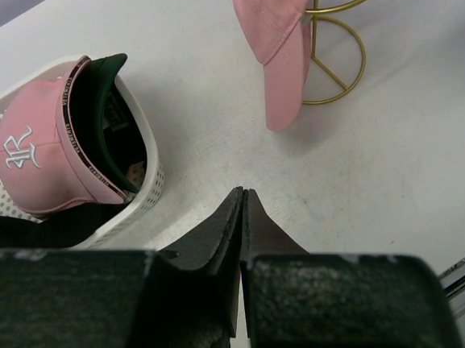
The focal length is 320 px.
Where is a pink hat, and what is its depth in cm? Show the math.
Pixel: (49, 176)
Endpoints: (35, 81), (68, 207)
Size in pixels = √((68 - 35)² + (207 - 81)²) = 130 px
Physical size ≈ 15.0 cm
Distance = focal length · physical size / size in pixels = 320 · 15.0 / 130 = 36.9 cm
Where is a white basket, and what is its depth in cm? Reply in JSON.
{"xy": [147, 196], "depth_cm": 34.9}
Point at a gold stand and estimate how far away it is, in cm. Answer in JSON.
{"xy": [317, 13], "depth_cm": 27.0}
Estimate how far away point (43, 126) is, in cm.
32.2
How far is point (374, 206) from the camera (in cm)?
39.0
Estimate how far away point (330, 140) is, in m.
0.42
